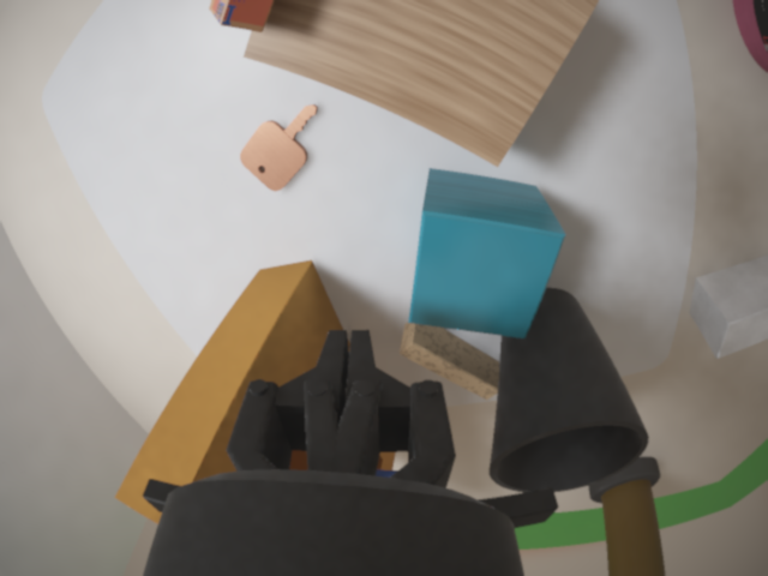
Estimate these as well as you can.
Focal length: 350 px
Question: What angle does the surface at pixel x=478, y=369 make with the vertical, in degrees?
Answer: 0°.

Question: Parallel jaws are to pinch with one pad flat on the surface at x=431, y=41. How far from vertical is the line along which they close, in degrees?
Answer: 0°.

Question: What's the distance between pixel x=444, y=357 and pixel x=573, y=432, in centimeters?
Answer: 8.0 centimeters.

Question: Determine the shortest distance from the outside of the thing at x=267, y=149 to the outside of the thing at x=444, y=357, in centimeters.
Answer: 9.7 centimeters.

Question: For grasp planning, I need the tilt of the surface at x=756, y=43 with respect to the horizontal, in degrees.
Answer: 90°.

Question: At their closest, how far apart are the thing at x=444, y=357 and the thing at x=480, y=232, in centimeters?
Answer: 3.4 centimeters.

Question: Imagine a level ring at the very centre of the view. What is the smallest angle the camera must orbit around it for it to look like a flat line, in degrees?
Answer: 52°.

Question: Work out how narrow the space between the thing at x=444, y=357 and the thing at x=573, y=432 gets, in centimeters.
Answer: 1.3 centimeters.

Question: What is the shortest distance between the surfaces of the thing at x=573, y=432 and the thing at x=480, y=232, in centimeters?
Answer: 1.0 centimeters.

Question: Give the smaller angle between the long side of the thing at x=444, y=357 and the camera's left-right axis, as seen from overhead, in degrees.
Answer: 32°.

